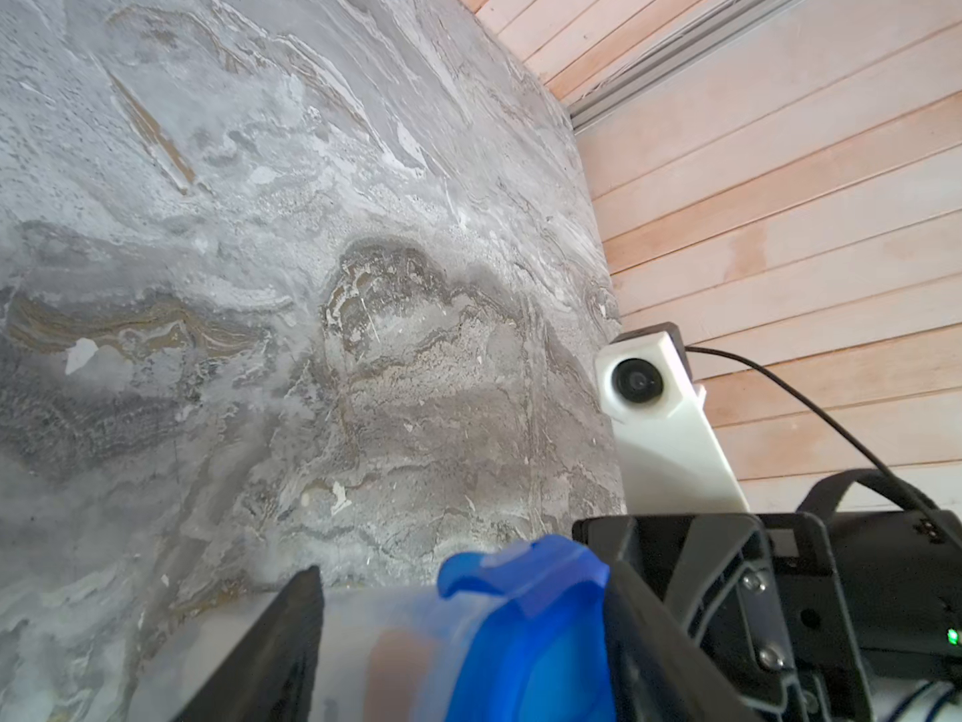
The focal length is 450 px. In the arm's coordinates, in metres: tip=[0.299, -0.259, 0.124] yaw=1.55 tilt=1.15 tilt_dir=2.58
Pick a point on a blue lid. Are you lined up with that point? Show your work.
Blue lid: at (557, 648)
Where the gripper would land if lowered vertically: (214, 570)
Offset right in the image ≈ 0.013 m
Offset up in the image ≈ -0.011 m
Image right, in the arm's axes = (cos(yaw), sin(yaw)) = (cos(1.55), sin(1.55)) = (0.021, 1.000)
Image up, in the arm's axes = (-sin(yaw), cos(yaw)) = (-1.000, 0.021)
Move = offset right × image right + offset up × image up = 0.013 × (0.021, 1.000) + (-0.011) × (-1.000, 0.021) = (0.011, 0.013) m
Goal = tip + move = (0.299, -0.259) + (0.011, 0.013) = (0.310, -0.246) m
Distance to move = √(0.011² + 0.013²) = 0.017 m
Lined up (within 0.02 m)? 0.017 < 0.02, so yes
